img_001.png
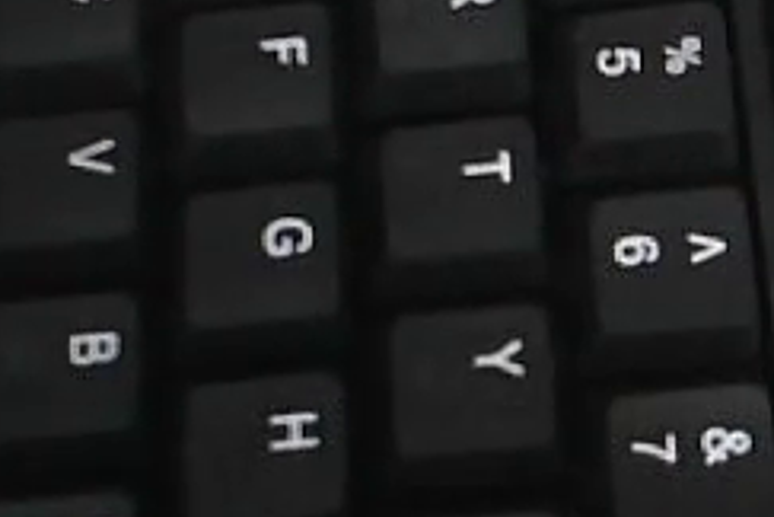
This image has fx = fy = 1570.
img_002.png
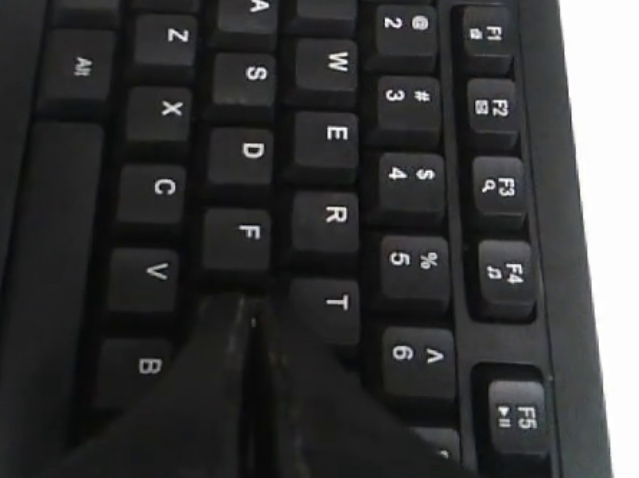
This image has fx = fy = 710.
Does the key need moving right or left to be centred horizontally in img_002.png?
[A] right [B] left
A
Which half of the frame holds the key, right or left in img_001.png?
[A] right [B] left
A
